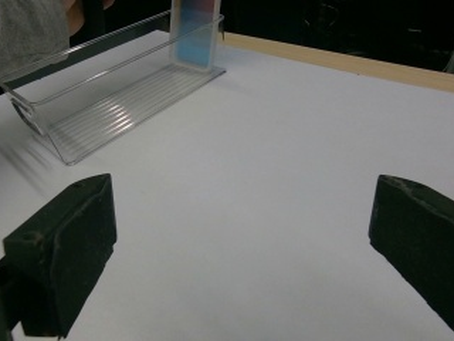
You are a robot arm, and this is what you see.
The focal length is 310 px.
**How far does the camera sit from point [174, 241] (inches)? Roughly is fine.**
9in.

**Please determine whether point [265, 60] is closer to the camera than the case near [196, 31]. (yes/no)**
No.

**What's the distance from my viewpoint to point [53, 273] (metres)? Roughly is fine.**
0.06m.

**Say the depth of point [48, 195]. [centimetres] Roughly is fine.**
28cm.

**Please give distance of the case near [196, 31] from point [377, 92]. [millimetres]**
224mm.

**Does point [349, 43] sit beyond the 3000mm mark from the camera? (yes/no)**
No.

